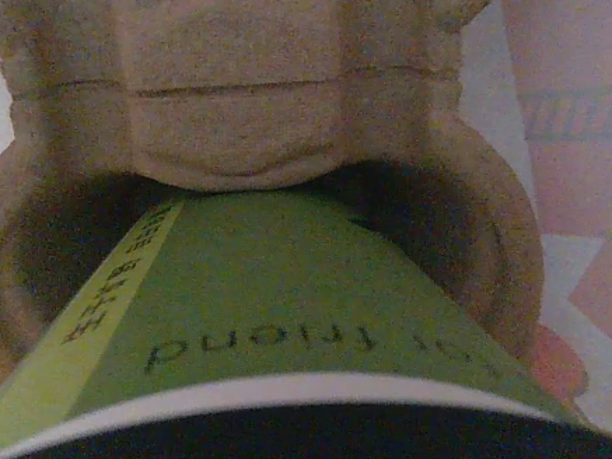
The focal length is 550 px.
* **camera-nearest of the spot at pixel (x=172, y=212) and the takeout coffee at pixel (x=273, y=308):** takeout coffee at pixel (x=273, y=308)
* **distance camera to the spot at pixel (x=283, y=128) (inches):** 4
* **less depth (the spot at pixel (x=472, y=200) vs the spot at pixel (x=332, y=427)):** spot at pixel (x=332, y=427)
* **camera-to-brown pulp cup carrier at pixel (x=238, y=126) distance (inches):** 4
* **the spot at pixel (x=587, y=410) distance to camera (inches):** 6
